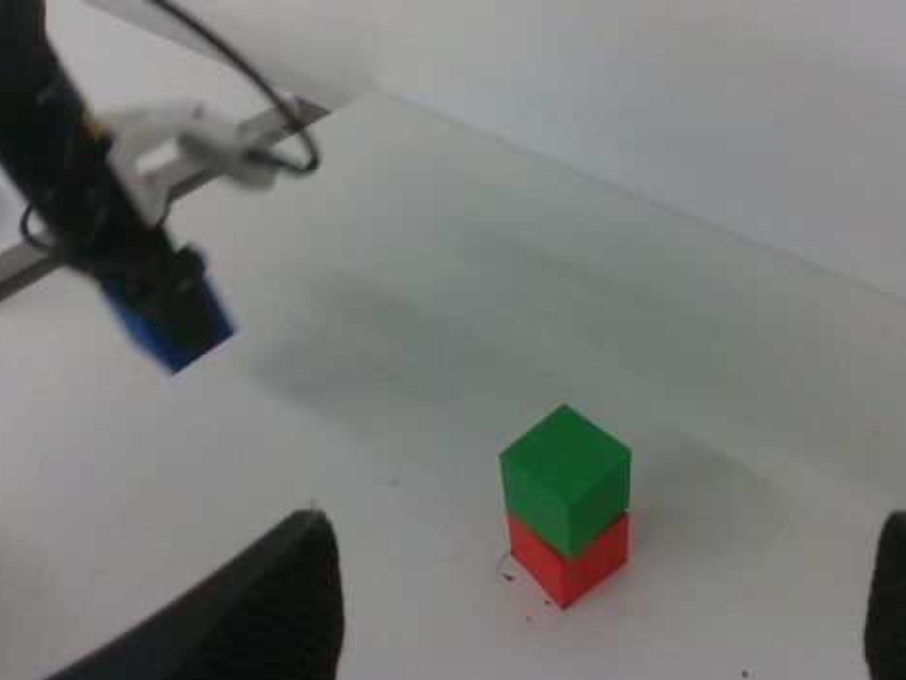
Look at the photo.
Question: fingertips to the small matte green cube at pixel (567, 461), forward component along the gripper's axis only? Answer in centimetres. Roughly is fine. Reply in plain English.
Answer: The forward offset of the small matte green cube at pixel (567, 461) from the gripper's fingertips along the tool axis is 30 centimeters.

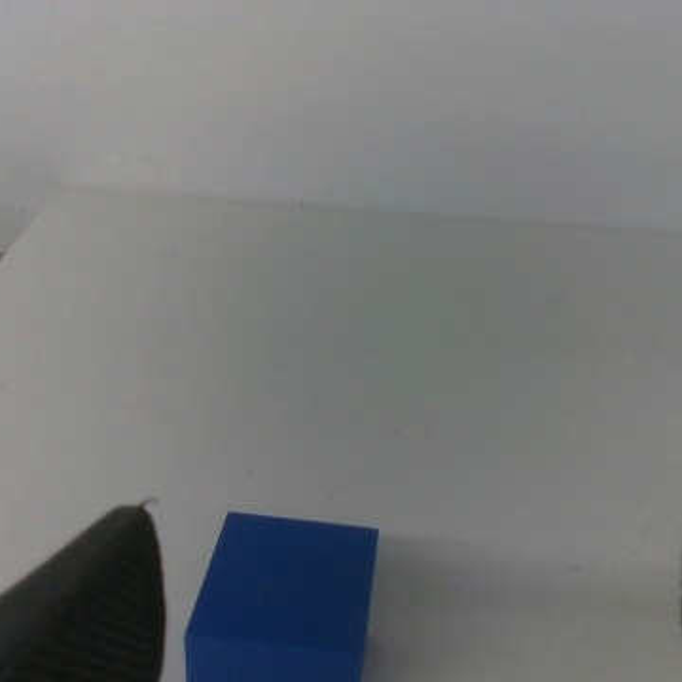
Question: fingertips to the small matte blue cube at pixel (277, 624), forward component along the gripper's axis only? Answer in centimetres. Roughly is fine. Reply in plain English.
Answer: The forward offset of the small matte blue cube at pixel (277, 624) from the gripper's fingertips along the tool axis is 10 centimeters.

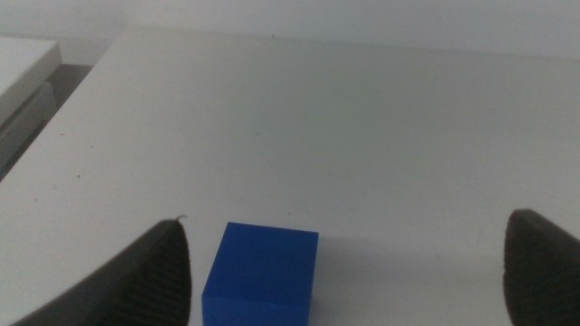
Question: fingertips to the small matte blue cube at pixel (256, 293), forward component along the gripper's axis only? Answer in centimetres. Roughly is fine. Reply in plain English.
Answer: The forward offset of the small matte blue cube at pixel (256, 293) from the gripper's fingertips along the tool axis is 10 centimeters.

